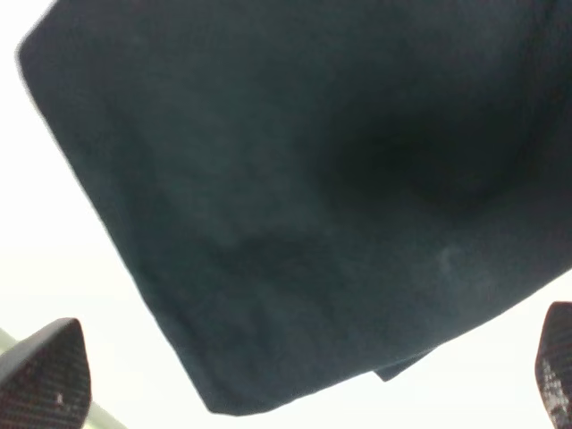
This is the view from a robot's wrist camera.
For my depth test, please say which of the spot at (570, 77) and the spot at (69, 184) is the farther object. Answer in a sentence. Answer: Given the spot at (570, 77) and the spot at (69, 184), the farther one from the lens is the spot at (69, 184).
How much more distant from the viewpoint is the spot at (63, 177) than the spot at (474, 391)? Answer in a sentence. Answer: The additional distance from the camera to the spot at (63, 177), beyond the spot at (474, 391), is 4.0 cm.
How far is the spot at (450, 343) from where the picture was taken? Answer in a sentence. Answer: In camera coordinates, the spot at (450, 343) has a depth of 24.5 cm.
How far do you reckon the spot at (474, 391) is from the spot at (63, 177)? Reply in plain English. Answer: Straight-line distance, the spot at (474, 391) to the spot at (63, 177): 22.5 cm.
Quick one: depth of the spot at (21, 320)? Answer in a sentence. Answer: The spot at (21, 320) lies at roughly 30.3 cm from the camera.
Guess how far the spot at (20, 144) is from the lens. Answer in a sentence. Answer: Relative to the camera, the spot at (20, 144) sits at a depth of 28.7 cm.
